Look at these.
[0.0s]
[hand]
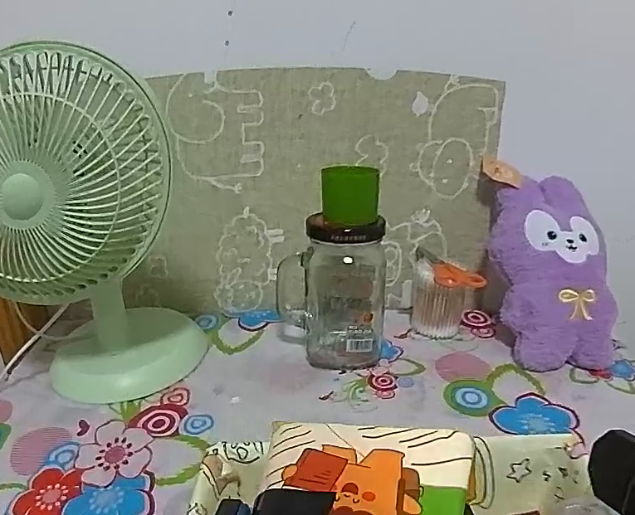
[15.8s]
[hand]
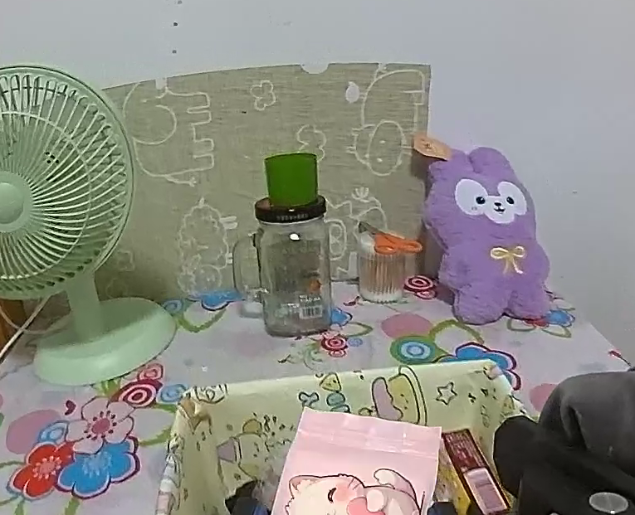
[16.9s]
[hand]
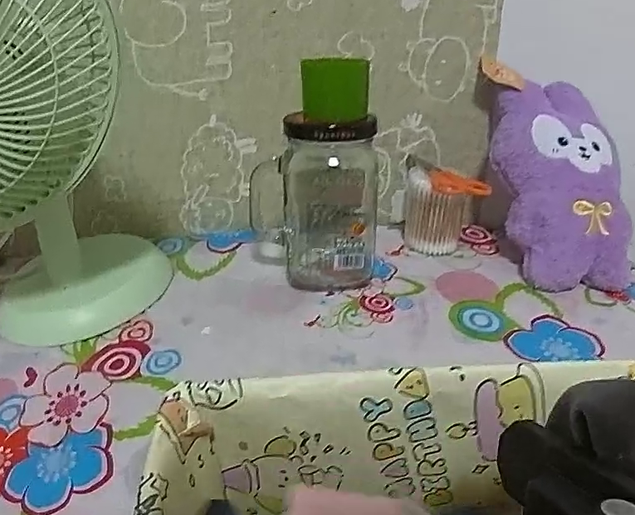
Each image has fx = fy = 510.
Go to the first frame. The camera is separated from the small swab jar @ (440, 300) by 519 mm.
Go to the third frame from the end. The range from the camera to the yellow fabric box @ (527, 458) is 230 mm.
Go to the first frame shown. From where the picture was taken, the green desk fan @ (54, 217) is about 334 mm away.
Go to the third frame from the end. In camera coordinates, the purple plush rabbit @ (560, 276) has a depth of 471 mm.
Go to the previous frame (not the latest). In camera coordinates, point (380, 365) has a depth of 476 mm.
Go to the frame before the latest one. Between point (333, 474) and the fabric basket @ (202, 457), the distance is 184 mm.
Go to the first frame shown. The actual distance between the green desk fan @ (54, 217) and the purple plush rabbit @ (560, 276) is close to 452 mm.
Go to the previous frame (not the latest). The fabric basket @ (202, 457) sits 272 mm from the camera.
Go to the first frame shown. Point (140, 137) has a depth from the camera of 343 mm.
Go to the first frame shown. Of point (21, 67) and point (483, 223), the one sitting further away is point (483, 223).
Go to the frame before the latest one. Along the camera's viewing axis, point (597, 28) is 585 mm out.
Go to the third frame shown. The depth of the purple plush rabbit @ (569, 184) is 416 mm.
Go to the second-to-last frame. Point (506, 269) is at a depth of 534 mm.
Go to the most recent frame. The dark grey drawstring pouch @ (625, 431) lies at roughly 90 mm from the camera.
